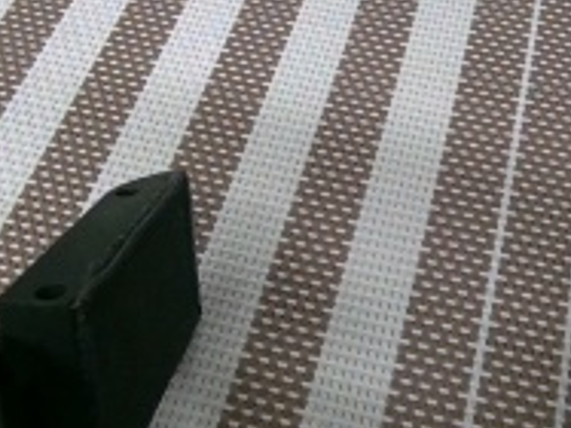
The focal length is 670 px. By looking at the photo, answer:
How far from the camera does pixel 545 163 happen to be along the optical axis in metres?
0.112

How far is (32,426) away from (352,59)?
0.277 ft

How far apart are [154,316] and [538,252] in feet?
0.203

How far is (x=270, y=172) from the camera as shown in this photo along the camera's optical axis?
0.383 ft

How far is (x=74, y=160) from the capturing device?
0.399 ft

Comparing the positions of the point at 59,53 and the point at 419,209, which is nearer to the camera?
the point at 419,209

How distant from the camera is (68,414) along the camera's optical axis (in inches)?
2.73

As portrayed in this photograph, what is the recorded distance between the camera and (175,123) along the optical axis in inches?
4.84

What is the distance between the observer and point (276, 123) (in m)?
0.121

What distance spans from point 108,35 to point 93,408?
86mm

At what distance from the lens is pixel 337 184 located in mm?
114

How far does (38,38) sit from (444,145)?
8.2 cm

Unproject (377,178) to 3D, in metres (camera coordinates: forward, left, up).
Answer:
(0.114, -0.016, 0.006)

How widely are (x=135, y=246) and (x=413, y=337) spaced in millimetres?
46

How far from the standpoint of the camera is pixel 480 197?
4.35 inches

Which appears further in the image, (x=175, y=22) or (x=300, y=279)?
(x=175, y=22)

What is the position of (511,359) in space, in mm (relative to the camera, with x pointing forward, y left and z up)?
(98, -34, -22)

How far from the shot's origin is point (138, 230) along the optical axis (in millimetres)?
78

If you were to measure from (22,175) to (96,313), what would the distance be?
0.062m

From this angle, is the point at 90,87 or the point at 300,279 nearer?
the point at 300,279

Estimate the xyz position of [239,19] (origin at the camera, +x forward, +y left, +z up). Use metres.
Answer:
(0.133, 0.009, 0.039)
